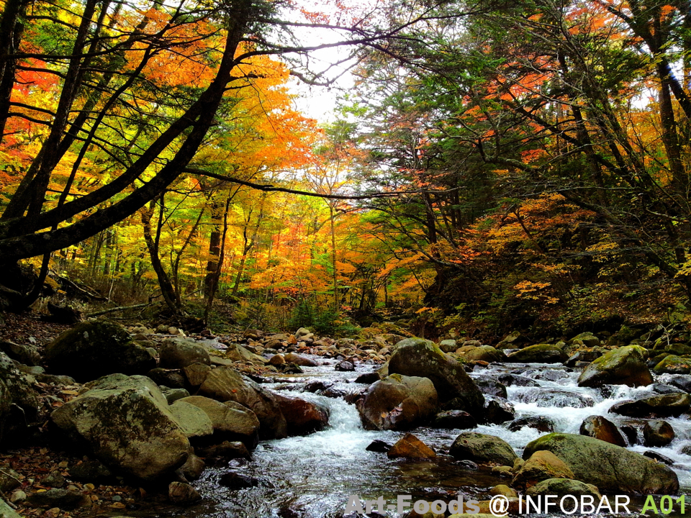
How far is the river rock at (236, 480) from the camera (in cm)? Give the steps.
Endpoints: (221, 475), (257, 485)
Real size ≈ 35.7 cm
Apparent size = sqrt((257 - 221)^2 + (485 - 475)^2) = 37 px
Focal length ≈ 400 px
Depth = focal length * real size / apparent size = 400 * 35.7 / 37 = 385.9 cm
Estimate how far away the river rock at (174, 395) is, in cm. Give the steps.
Endpoints: (167, 401), (188, 392)
Real size ≈ 30.0 cm
Apparent size = sqrt((188 - 167)^2 + (401 - 392)^2) = 23 px
Depth = focal length * real size / apparent size = 400 * 30.0 / 23 = 521.7 cm
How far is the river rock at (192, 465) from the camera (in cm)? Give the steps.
Endpoints: (200, 458), (186, 478)
Real size ≈ 24.0 cm
Apparent size = sqrt((200 - 186)^2 + (478 - 458)^2) = 24 px
Depth = focal length * real size / apparent size = 400 * 24.0 / 24 = 400.0 cm
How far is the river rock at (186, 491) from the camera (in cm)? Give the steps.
Endpoints: (168, 496), (201, 496)
Real size ≈ 28.8 cm
Apparent size = 201 - 168 = 33 px
Depth = focal length * real size / apparent size = 400 * 28.8 / 33 = 349.1 cm
